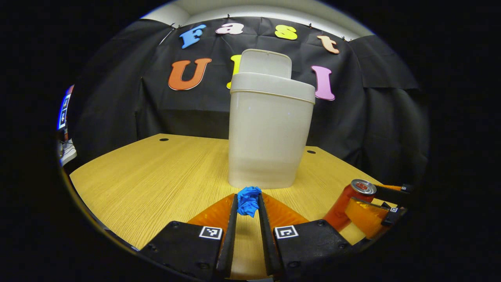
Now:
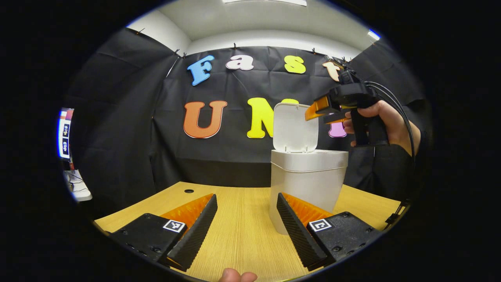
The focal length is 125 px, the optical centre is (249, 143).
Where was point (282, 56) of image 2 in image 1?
[274, 25]
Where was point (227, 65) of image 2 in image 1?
[217, 30]
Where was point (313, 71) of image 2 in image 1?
[305, 39]
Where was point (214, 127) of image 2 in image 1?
[196, 80]
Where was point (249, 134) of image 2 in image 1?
[228, 85]
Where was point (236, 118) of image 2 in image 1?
[218, 72]
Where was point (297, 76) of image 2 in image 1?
[287, 41]
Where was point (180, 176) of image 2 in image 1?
[161, 128]
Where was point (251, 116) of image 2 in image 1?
[232, 70]
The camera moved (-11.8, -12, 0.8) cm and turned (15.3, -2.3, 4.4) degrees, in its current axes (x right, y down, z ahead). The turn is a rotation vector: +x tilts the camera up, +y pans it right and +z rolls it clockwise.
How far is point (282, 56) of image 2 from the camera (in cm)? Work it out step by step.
In image 1: (274, 25)
Lens distortion: too large to triangulate
Depth by eye ≈ 77.0 cm
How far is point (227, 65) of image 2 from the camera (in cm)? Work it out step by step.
In image 1: (217, 30)
Lens distortion: too large to triangulate
Depth by eye ≈ 76.0 cm
